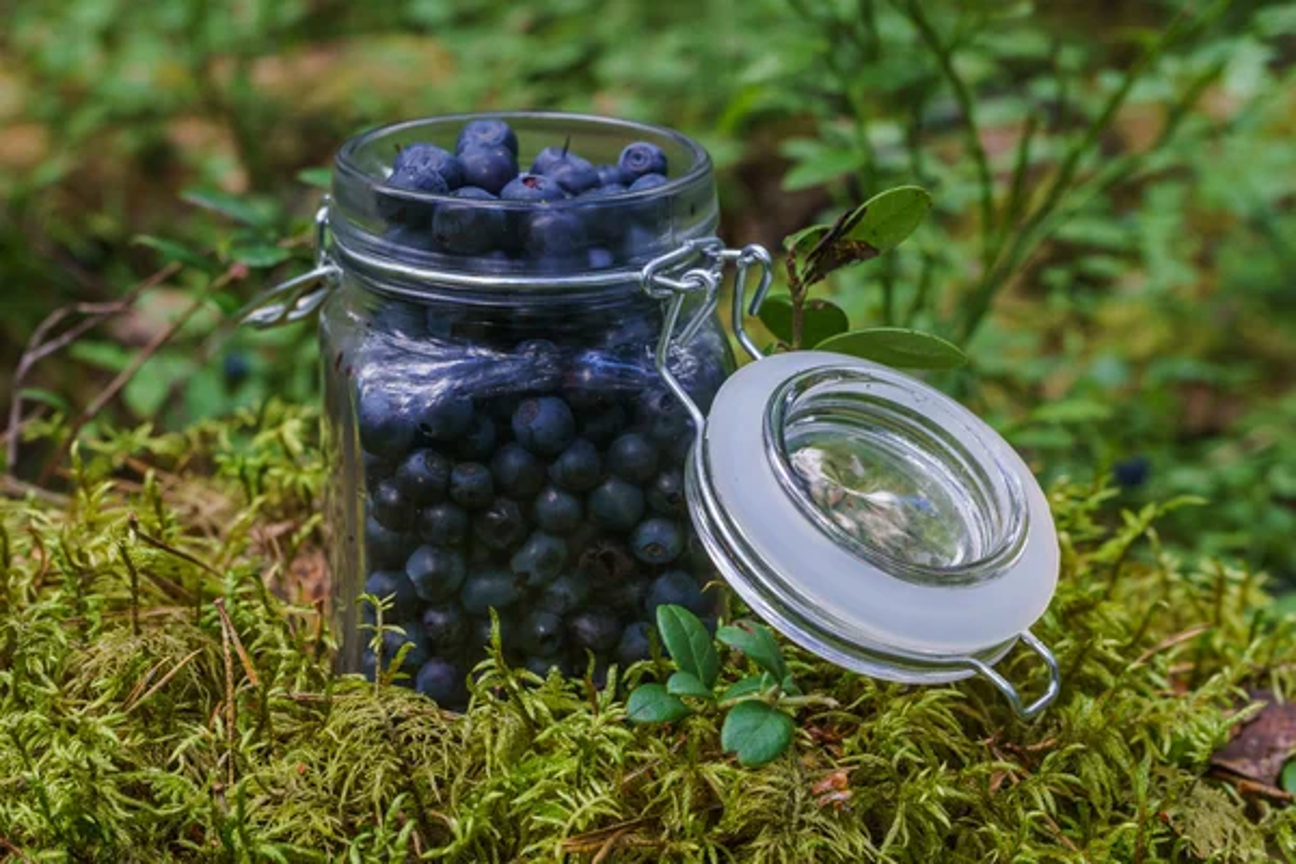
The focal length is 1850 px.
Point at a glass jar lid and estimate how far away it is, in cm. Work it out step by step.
Pixel: (871, 517)
Edge pixels: (711, 409), (1031, 621)
Span in pixels = √((1031 − 711)² + (621 − 409)²) = 384 px
Actual span ≈ 6.0 cm
Distance from the camera = focal length × actual span / span in pixels = 1850 × 6.0 / 384 = 28.9 cm
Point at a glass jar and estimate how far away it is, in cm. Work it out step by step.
Pixel: (629, 439)
Edge pixels: (266, 297), (1044, 608)
Span in pixels = √((1044 − 266)² + (608 − 297)²) = 838 px
Actual span ≈ 13.6 cm
Distance from the camera = focal length × actual span / span in pixels = 1850 × 13.6 / 838 = 30.0 cm
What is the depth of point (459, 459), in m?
0.299
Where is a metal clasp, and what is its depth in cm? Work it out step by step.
Pixel: (709, 292)
Edge pixels: (696, 446), (722, 243)
Span in pixels = √((722 − 696)² + (446 − 243)²) = 205 px
Actual span ≈ 3.3 cm
Distance from the camera = focal length × actual span / span in pixels = 1850 × 3.3 / 205 = 29.8 cm
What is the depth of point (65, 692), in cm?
30.7
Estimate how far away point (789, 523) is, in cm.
27.8
